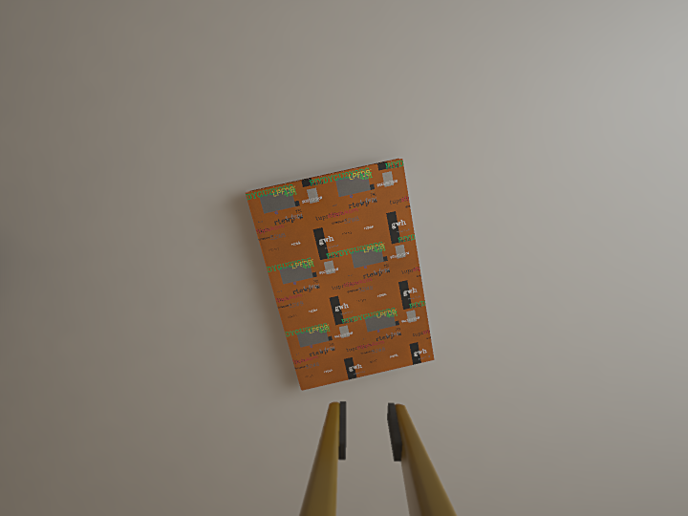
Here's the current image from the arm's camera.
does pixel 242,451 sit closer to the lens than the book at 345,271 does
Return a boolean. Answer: false
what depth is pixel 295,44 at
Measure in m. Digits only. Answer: 0.277
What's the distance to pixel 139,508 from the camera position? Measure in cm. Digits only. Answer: 38.0
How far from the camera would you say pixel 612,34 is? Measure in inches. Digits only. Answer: 11.5
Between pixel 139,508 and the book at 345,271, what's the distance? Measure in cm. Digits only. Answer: 32.8
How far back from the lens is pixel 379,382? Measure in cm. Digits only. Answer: 36.2
